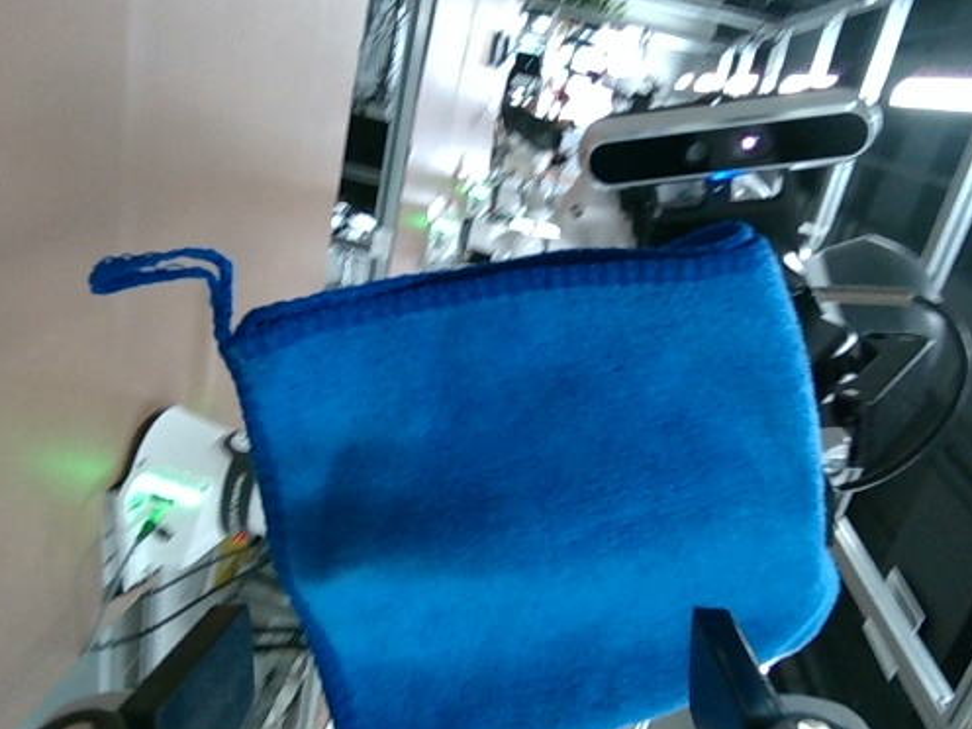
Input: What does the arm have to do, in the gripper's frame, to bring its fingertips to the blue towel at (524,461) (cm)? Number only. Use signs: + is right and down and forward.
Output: [1.1, -3.9, 1.6]
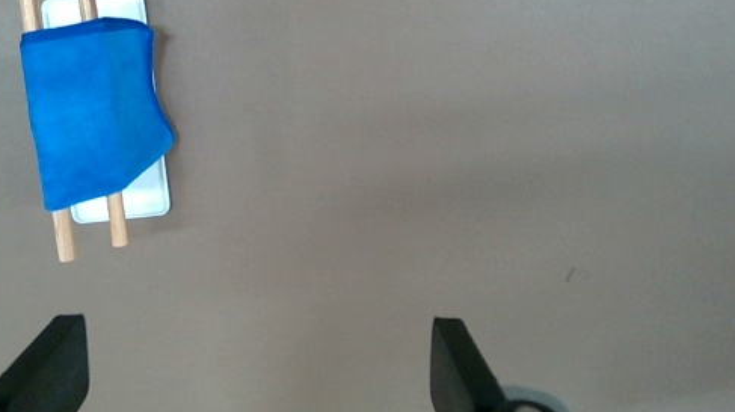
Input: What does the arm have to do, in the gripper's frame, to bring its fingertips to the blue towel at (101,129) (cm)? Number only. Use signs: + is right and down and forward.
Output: [-16.2, -3.3, 35.7]
